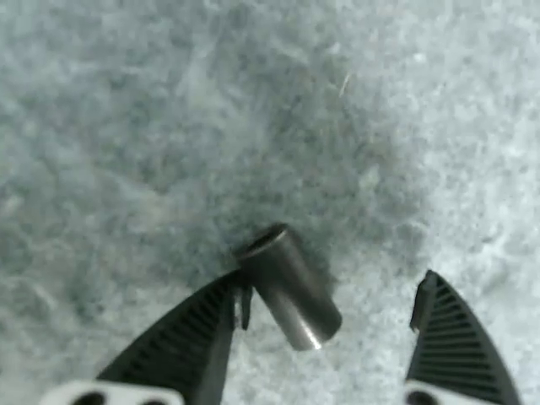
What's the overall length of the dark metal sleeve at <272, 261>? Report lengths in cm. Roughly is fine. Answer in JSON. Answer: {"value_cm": 3}
